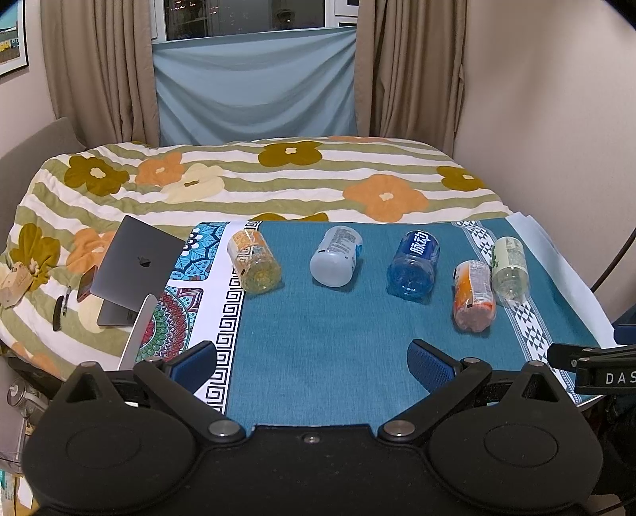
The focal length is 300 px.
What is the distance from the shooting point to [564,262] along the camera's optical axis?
363 mm

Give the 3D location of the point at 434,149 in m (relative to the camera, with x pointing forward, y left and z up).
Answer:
(1.287, -0.607, 0.624)

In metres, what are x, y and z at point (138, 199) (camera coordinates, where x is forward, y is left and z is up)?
(0.973, 0.668, 0.294)

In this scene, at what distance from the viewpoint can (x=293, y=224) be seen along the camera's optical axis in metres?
0.527

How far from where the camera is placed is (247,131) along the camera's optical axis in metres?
1.499

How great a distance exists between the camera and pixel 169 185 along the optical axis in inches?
40.72

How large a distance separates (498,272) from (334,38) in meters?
1.467

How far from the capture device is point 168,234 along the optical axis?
773mm

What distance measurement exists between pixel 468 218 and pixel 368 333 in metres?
0.641

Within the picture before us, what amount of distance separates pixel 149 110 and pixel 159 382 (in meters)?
1.711

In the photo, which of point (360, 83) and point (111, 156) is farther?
point (360, 83)

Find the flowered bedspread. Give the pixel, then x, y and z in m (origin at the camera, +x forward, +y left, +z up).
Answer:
[278,178], at (1.012, 0.122, 0.344)

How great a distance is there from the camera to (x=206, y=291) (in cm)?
41.3

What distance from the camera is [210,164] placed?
42.64 inches

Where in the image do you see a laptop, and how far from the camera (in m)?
[134,270], 0.618 m

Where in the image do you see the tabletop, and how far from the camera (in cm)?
(318, 357), 34.0 cm

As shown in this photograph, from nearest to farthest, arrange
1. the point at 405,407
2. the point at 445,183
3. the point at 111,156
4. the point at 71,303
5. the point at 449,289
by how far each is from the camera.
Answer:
the point at 405,407
the point at 449,289
the point at 71,303
the point at 445,183
the point at 111,156

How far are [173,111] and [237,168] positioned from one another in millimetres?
762

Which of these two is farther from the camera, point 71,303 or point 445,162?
point 445,162

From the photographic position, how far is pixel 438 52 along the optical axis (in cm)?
109.8
